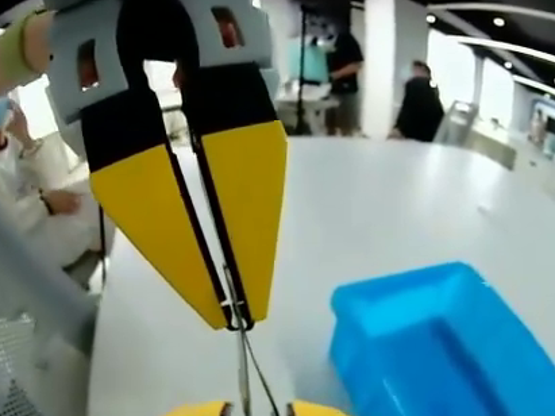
When you look at this picture and think about how far things are from the camera, which would you say is nearer, pixel (500, 235) or pixel (41, 281)?
Answer: pixel (41, 281)
What depth does the camera see pixel (311, 343) at? Use mm. No need to be exact. Say it as you would aloud.
Answer: one hundred eighty-five millimetres
How far is pixel (366, 188) from where the picture was taken? Use mm. No need to be exact. Say it as you would aloud.
Answer: four hundred fifty-five millimetres
So how far away from us is pixel (69, 137) in this picture? Use mm. No need to be exact. Say it as you would aloud.
Answer: sixty-seven millimetres
Figure out whether pixel (338, 162) or pixel (489, 141) is nearer the camera.
Answer: pixel (338, 162)
What is the Euclidean distance between pixel (489, 141) and pixel (366, 188)? Use mm. No need to be exact. Say it as you would aloud.
Answer: three thousand twelve millimetres
